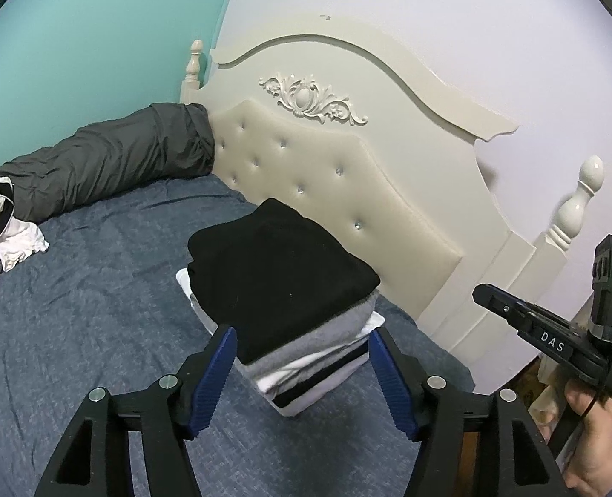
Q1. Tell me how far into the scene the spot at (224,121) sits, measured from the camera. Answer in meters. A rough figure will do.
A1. 0.83 meters

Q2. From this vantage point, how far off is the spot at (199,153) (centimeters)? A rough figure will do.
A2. 86 centimeters

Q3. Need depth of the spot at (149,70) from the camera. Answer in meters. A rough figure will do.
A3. 0.78 meters

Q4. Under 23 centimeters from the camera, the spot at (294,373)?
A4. No

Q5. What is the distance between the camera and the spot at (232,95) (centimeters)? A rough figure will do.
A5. 78 centimeters

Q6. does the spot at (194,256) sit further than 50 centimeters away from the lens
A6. No

